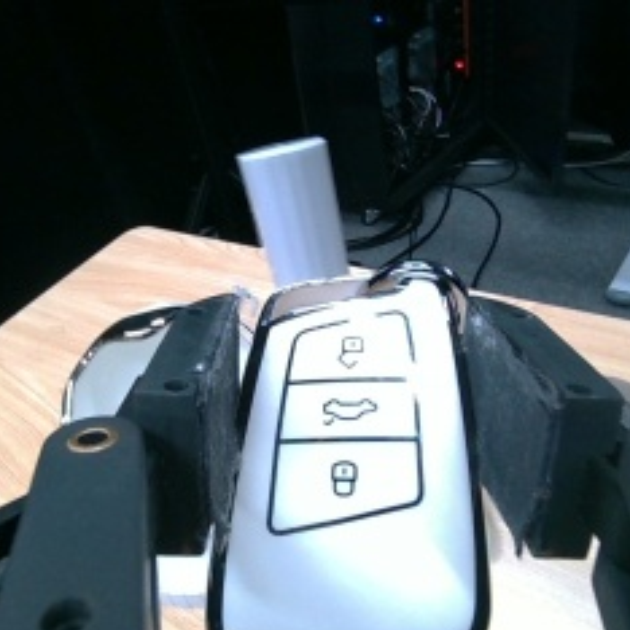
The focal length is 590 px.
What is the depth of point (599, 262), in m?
1.511
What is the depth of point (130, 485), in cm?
6.2
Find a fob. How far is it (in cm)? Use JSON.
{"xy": [348, 558], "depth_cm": 8.2}
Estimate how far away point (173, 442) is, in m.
0.075
